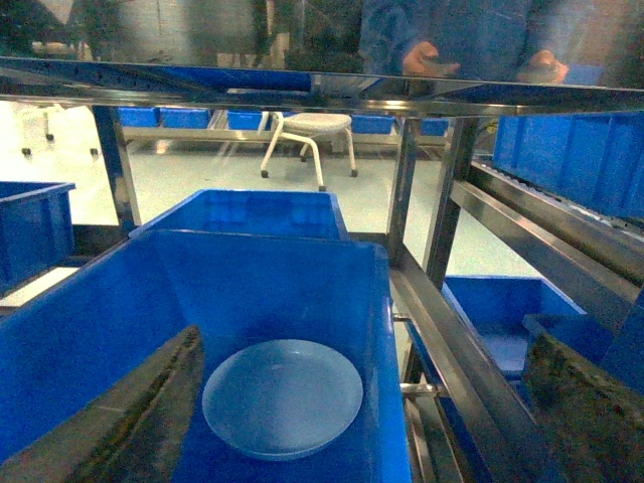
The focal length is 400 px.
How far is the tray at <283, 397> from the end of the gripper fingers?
420 millimetres
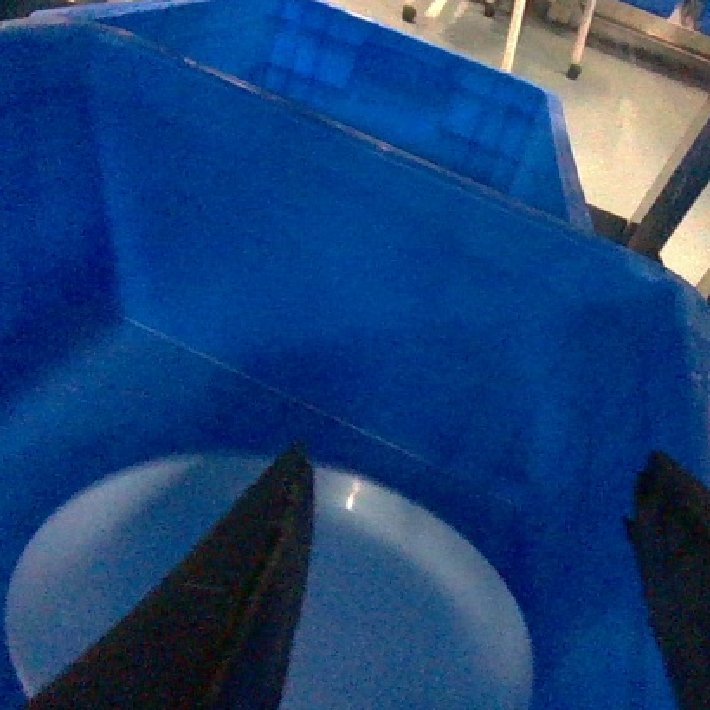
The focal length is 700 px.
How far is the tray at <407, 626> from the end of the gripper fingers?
245 millimetres
